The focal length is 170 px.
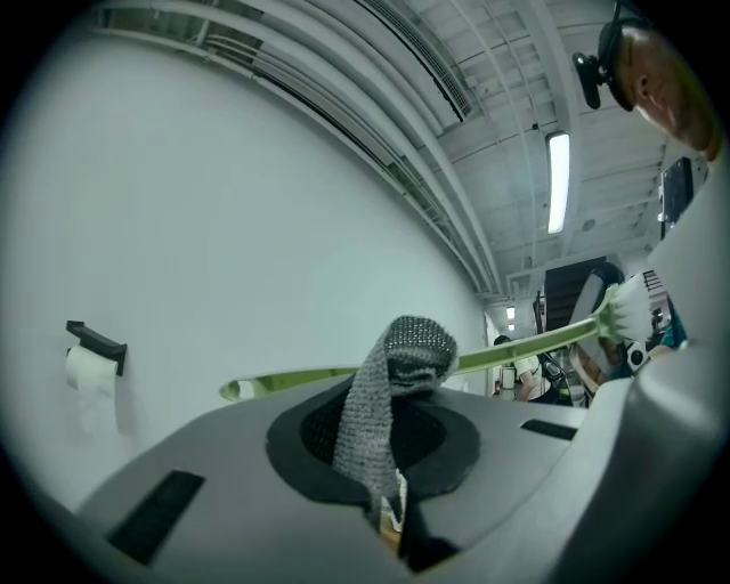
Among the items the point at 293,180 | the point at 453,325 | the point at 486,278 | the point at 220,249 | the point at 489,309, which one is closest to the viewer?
the point at 220,249

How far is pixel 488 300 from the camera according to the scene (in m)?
3.457

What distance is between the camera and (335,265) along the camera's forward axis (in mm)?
795

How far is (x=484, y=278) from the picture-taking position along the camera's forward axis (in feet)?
8.006

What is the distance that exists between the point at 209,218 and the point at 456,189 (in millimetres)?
1608

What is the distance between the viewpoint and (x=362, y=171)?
1121mm

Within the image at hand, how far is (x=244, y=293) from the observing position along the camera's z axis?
1.625ft

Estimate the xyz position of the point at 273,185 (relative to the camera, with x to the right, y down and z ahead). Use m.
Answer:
(-0.389, -0.449, 0.621)

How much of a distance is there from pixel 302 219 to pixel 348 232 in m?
0.267

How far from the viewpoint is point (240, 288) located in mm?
488

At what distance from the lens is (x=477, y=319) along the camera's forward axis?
2.837 m

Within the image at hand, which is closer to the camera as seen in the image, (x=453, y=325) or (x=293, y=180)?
(x=293, y=180)

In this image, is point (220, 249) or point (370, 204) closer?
point (220, 249)

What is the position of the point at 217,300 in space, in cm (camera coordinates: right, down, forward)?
(-44.7, 3.3, 43.1)

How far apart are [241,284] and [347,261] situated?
0.492 meters

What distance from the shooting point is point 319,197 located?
0.798 m

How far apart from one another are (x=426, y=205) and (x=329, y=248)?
132.8 cm

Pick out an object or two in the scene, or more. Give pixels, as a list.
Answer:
- grey knitted cloth (392,388)
